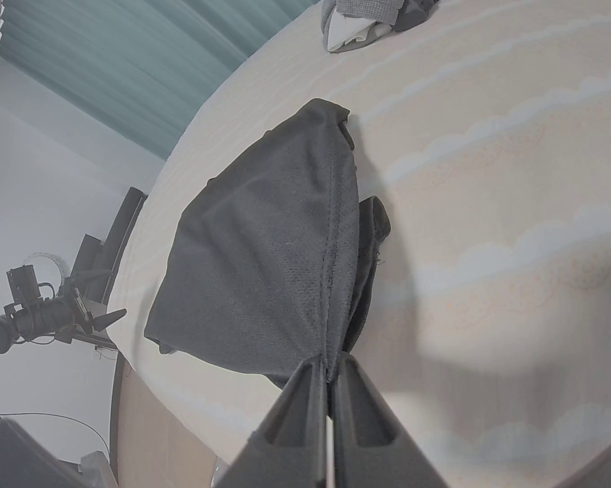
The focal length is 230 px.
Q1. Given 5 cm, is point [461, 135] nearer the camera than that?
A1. nope

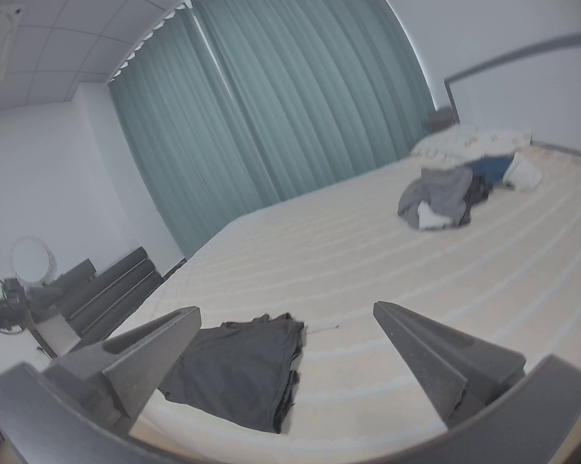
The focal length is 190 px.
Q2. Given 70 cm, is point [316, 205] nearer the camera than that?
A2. nope

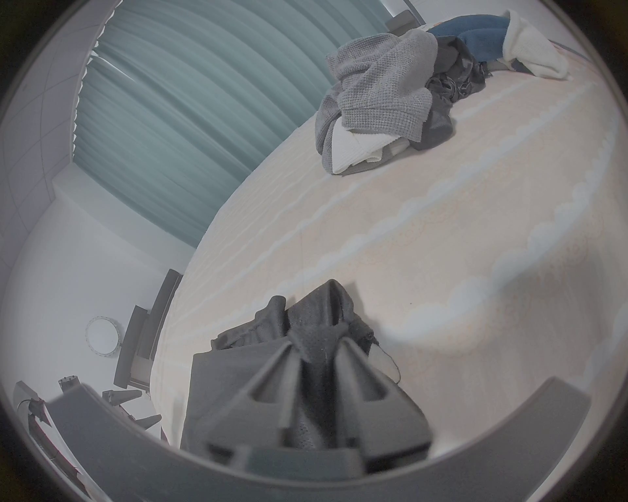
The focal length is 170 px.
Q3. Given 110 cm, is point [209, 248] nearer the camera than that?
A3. yep

